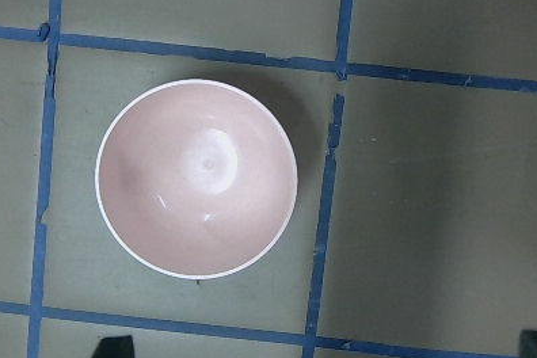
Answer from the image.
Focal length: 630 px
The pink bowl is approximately 14.8 cm in width.
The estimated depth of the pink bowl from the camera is 51.9 cm.
